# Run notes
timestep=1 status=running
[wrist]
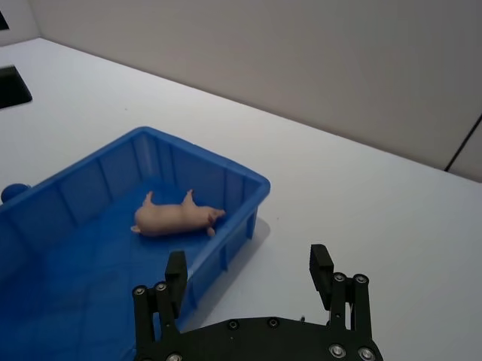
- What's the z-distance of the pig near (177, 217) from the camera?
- about 12.2 inches
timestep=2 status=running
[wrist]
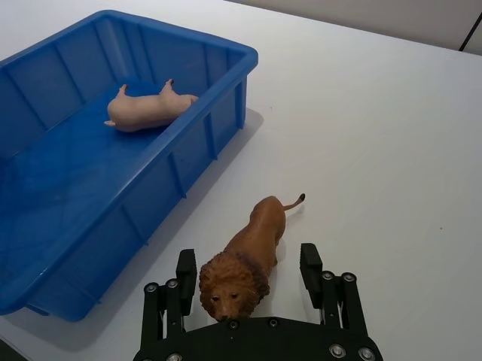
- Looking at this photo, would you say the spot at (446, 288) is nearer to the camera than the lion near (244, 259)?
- no
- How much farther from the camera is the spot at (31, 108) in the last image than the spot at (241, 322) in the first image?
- 5.8 inches
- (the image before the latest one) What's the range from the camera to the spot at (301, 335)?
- about 4.3 inches
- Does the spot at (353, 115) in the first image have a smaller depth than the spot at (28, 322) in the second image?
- no
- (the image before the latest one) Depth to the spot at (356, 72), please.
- about 16.8 inches
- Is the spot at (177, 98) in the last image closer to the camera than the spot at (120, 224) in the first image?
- yes
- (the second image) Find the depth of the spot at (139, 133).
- about 11.2 inches
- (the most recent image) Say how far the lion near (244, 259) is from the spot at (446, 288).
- about 5.8 inches
